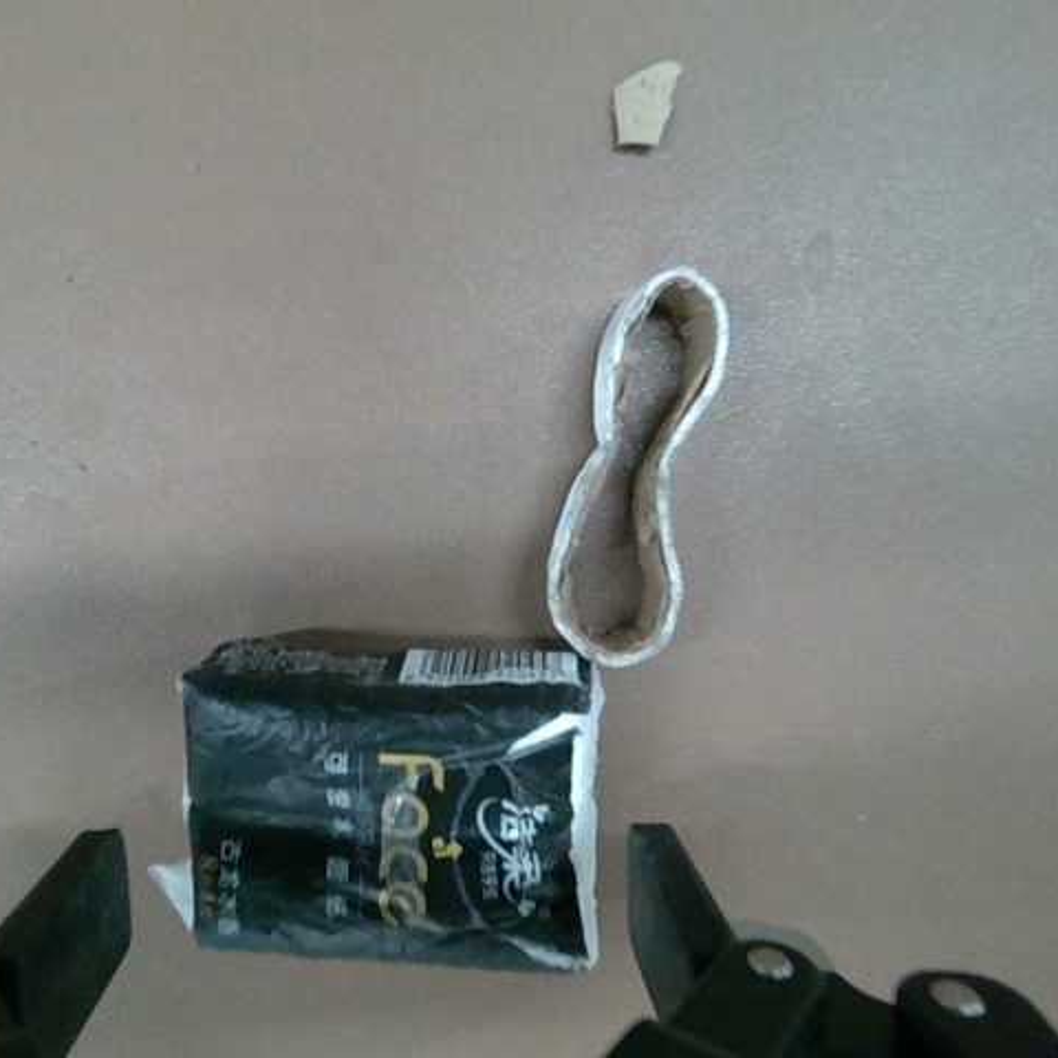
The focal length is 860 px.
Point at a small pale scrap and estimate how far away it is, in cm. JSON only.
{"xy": [642, 98], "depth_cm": 16.3}
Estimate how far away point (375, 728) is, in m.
0.139
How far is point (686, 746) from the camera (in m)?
0.171
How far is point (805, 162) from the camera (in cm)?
16.3
